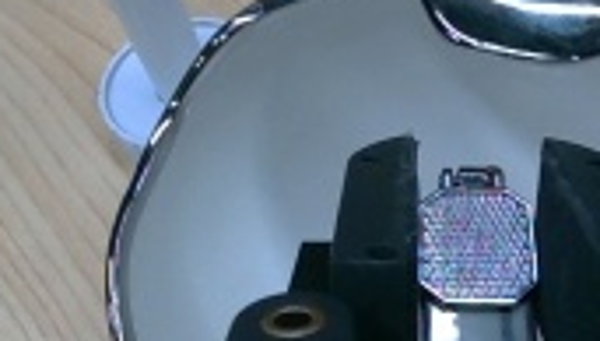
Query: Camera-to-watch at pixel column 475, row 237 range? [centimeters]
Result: 10.8
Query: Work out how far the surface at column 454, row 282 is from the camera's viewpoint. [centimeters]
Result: 9.7
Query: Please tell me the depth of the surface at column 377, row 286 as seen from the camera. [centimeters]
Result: 8.0
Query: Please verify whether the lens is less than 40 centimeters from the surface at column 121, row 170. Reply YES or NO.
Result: YES.
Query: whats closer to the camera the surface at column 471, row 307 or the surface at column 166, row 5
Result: surface at column 471, row 307
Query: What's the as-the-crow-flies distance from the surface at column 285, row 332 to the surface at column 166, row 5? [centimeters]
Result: 17.7
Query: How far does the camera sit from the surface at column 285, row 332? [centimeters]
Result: 7.4
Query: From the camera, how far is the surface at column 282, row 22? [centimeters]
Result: 15.3
